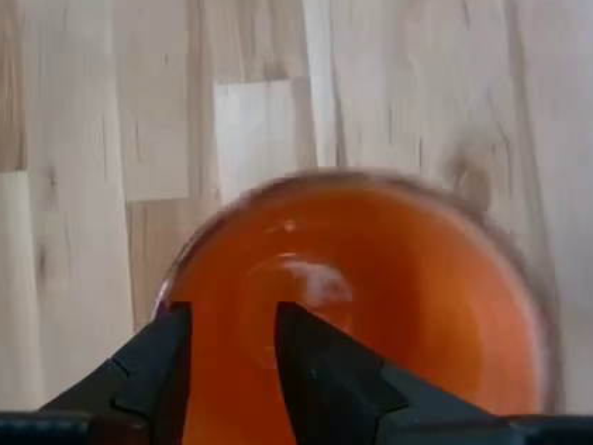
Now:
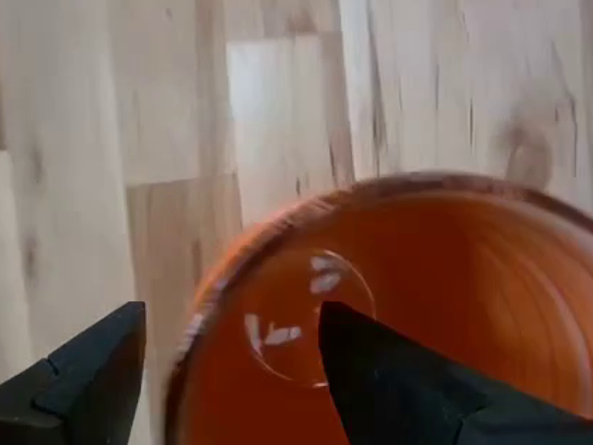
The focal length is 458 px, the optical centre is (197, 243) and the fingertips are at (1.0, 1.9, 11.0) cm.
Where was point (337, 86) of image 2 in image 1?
[305, 122]
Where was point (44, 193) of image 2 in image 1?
[56, 208]
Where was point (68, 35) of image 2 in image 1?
[82, 77]
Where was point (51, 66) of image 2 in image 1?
[67, 102]
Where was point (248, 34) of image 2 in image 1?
[232, 79]
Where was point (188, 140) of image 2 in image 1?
[179, 165]
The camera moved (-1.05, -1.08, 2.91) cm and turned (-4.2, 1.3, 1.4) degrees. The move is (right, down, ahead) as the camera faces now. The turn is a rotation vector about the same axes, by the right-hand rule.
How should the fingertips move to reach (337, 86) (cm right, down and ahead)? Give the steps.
In image 1: (305, 122)
Lens distortion: small
Without the rotation = (305, 122) rotated by (4.2, -1.3, -1.4) degrees = (293, 83)
Shift in x = 293 − 337 = -44 px
Pixels from centre = 293 − 197 = 96 px
Depth = (focal length × move right − pixels from centre × move ahead) / shift = (458 × (-1.05) − 96 × 2.91) / (-44) = (-480.9 − 279.36) / (-44) = -760.26 / (-44) = 17.3 cm
Right of the camera = (x − centre x) × depth / focal length = (337 − 197) × 17.3 / 458 = 5.3 cm
Down from the camera = (y − centre y) × depth / focal length = (86 − 243) × 17.3 / 458 = -5.9 cm
From the fingertips = (right, down, depth) − fingertips = (5.3, -5.9, 17.3) − (1.0, 1.9, 11.0) = (4.3, -7.8, 6.3) cm
If I closed now, would that point be between the fingertips? no
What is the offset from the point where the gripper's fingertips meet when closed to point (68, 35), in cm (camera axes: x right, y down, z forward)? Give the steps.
In image 1: (82, 77)
Lens distortion: small
Without the rotation = (82, 77) rotated by (4.2, -1.3, -1.4) degrees = (63, 40)
Shift in x = 63 − 68 = -5 px, too small to triangulate
Estimated depth ≈ 17.3 cm
Right of the camera = (x − centre x) × depth / focal length = (68 − 197) × 17.3 / 458 = -4.9 cm
Down from the camera = (y − centre y) × depth / focal length = (35 − 243) × 17.3 / 458 = -7.9 cm
From the fingertips = (right, down, depth) − fingertips = (-4.9, -7.9, 17.3) − (1.0, 1.9, 11.0) = (-5.9, -9.8, 6.3) cm
If I closed now, would that point be between the fingertips? no
